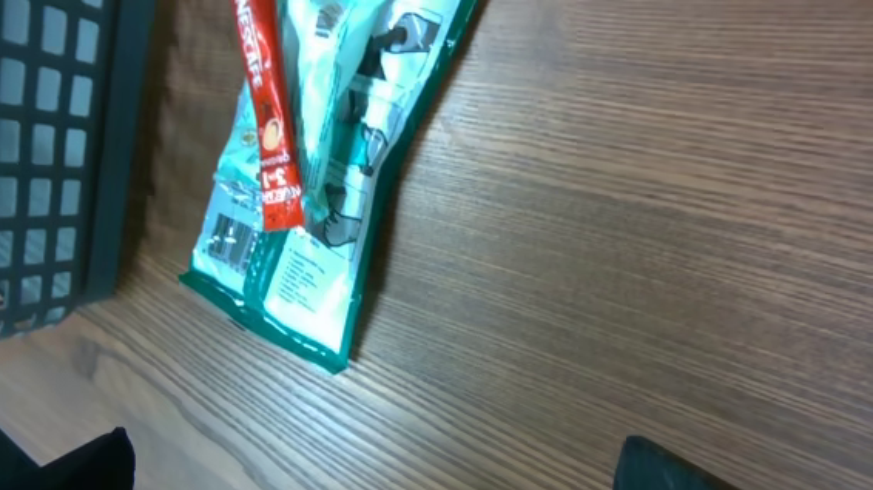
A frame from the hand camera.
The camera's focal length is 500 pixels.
### If the hand keeps moving straight where it points, how far until the fingertips are level with the package near <281, 278> in inches? No need to be exact.
8 in

### Up or down in my own frame, to aim at the red packet?
up

### what's the side-to-side gap from the fingers to the package near <281, 278>
Use inches. No need to be exact.
left by 2 in

### how far do the fingers have to go forward to get to the red packet
Use inches. No need to be exact.
8 in

### The red packet, relative to the gripper: left side or right side?
left

